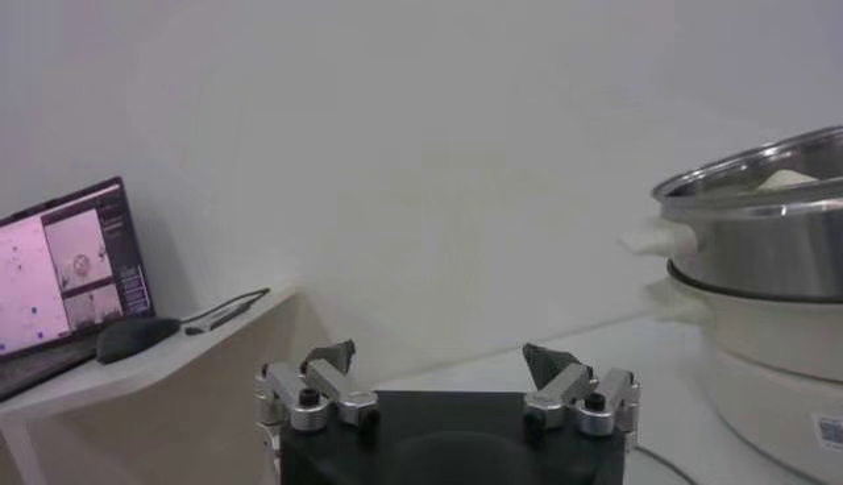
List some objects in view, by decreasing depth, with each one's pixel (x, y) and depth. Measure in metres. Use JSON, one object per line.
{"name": "laptop", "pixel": [71, 268], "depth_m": 0.739}
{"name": "black computer mouse", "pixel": [121, 340], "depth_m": 0.520}
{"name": "white electric steamer pot", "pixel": [751, 241], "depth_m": 0.291}

